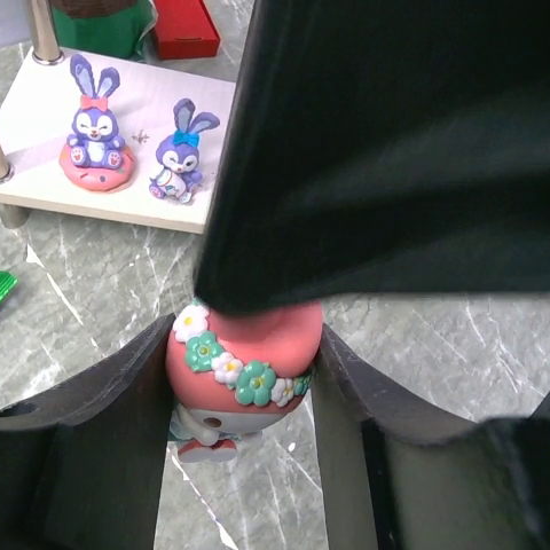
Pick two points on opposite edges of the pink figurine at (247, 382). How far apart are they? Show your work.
Actual size ≈ 3.7 cm
Endpoints: (170, 380), (309, 384)
Apparent size = √((309 - 170)² + (384 - 380)²) = 139 px
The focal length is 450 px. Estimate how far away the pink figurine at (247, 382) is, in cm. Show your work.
Depth = focal length · actual size / apparent size = 450 · 3.7 / 139 = 12.0 cm
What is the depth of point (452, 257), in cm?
7.2
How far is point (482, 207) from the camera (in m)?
0.067
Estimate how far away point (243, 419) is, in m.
0.117
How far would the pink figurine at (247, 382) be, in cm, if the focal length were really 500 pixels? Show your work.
Depth = focal length · actual size / apparent size = 500 · 3.7 / 139 = 13.3 cm
